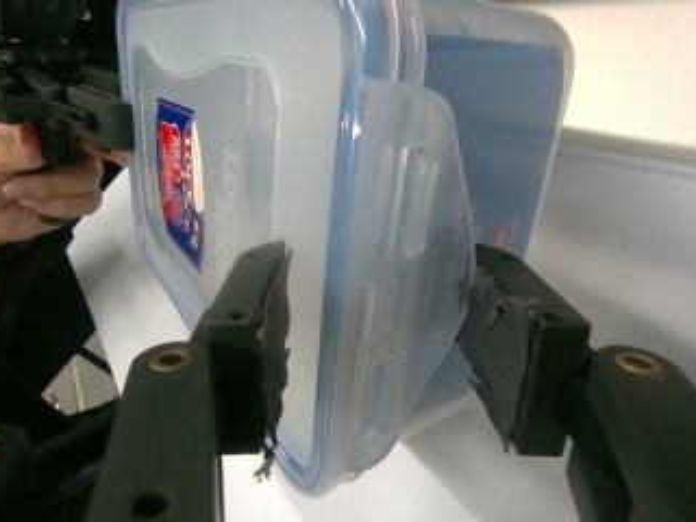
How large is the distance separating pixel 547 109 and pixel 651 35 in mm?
132

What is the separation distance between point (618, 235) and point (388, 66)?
0.14m

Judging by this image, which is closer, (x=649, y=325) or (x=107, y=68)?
(x=649, y=325)

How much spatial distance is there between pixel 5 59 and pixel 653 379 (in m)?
0.31

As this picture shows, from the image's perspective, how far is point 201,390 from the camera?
59 millimetres

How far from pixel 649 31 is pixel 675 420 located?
21.0 cm

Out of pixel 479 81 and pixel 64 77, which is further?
pixel 64 77

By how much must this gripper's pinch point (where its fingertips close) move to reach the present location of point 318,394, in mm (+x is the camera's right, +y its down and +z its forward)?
(-10, 20, -18)

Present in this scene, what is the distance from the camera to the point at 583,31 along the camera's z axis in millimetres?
228

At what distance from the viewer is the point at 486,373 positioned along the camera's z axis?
0.09 m

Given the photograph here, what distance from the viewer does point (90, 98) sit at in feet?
0.72

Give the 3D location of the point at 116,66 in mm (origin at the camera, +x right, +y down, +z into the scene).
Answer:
(-143, -120, 284)

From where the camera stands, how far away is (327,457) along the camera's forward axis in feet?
0.32

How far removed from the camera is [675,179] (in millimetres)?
179

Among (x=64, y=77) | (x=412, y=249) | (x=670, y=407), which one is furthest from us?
(x=64, y=77)

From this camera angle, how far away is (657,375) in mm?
67

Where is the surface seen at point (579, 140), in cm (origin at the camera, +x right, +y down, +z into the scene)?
(9.8, -5.1, 20.5)

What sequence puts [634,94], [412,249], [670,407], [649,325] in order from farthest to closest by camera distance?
1. [634,94]
2. [649,325]
3. [412,249]
4. [670,407]

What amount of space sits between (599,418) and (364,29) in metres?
0.06

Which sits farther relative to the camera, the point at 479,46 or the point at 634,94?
the point at 634,94

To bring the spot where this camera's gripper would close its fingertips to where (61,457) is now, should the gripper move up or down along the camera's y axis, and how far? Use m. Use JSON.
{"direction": "down", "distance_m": 0.018}

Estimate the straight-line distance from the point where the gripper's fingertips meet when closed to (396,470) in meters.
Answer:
0.10

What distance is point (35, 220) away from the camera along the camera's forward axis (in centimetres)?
32.0

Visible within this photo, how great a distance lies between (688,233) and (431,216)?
12.9cm

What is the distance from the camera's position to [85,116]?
0.22 meters

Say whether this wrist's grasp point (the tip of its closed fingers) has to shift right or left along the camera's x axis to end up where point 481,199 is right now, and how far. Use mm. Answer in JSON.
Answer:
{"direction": "right", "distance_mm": 29}

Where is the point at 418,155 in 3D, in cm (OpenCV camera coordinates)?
(1.2, -1.8, 8.0)
